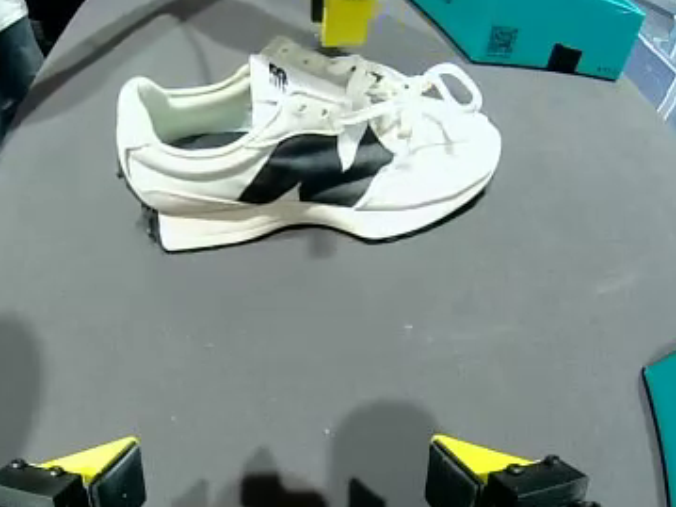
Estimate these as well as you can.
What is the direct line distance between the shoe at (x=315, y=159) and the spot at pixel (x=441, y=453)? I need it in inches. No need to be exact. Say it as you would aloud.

eight inches

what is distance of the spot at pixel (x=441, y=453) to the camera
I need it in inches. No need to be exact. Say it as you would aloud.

four inches

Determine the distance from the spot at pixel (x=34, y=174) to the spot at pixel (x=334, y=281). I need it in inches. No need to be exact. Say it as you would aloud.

fourteen inches

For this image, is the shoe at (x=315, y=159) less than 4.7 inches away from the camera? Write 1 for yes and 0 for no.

0

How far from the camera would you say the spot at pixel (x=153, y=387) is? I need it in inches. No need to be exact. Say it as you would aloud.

nine inches

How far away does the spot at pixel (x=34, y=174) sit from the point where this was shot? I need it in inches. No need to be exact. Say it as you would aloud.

thirteen inches

